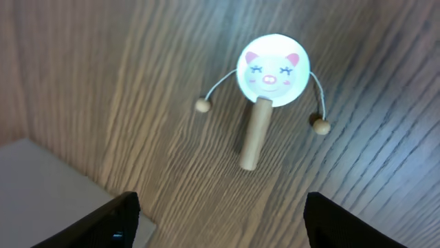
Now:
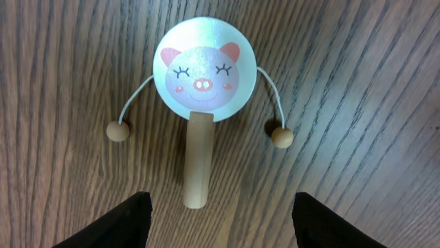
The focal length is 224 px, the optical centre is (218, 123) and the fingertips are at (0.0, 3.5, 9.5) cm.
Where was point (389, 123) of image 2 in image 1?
[414, 129]
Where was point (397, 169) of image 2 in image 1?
[419, 170]
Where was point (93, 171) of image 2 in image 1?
[177, 133]
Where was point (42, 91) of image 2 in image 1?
[159, 72]
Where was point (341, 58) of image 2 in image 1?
[376, 73]
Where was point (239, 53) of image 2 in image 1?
[298, 61]
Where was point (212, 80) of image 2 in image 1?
[276, 77]
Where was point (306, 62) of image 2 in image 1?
[348, 73]
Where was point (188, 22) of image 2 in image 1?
[266, 36]
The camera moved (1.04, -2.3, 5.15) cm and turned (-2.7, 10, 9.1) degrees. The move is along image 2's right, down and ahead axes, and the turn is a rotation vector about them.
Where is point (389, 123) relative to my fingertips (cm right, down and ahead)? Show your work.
In image 1: (414, 129)
Lens distortion: small
With the camera's turn undone = (414, 129) rotated by (2.7, -10, -9.1) degrees = (352, 94)
Disparity in x = 352 - 389 = -37 px
Pixels from centre = 352 - 218 = 134 px
Depth = (focal length * move right - pixels from centre * move ahead) / disparity = (224 * 1.04 - 134 * 5.15) / (-37) = (232.96 - 690.1) / (-37) = -457.14 / (-37) = 12.4 cm
Right of the camera = (x - centre x) * depth / focal length = (389 - 218) * 12.4 / 224 = 9.5 cm
Down from the camera = (y - centre y) * depth / focal length = (123 - 123) * 12.4 / 224 = 0.0 cm
Offset = (right, down, depth) - fingertips = (9.5, 0.0, 12.4) - (0.0, 3.5, 9.5) = (9.5, -3.5, 2.9) cm
Between the fingers? no
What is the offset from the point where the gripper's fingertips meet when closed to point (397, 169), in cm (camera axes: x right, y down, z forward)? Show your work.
In image 1: (419, 170)
Lens distortion: small
With the camera's turn undone = (419, 170) rotated by (2.7, -10, -9.1) degrees = (360, 129)
Disparity in y = 129 - 169 = -40 px
Pixels from centre = 129 - 123 = 6 px
Depth = (focal length * move down - pixels from centre * move ahead) / disparity = (224 * (-2.3) - 6 * 5.15) / (-40) = (-515.2 - 30.9) / (-40) = -546.1 / (-40) = 13.7 cm
Right of the camera ≈ 11.1 cm
Down from the camera ≈ 2.9 cm
Offset = (right, down, depth) - fingertips = (11.1, 2.9, 13.7) - (0.0, 3.5, 9.5) = (11.1, -0.6, 4.2) cm
Between the fingers? no
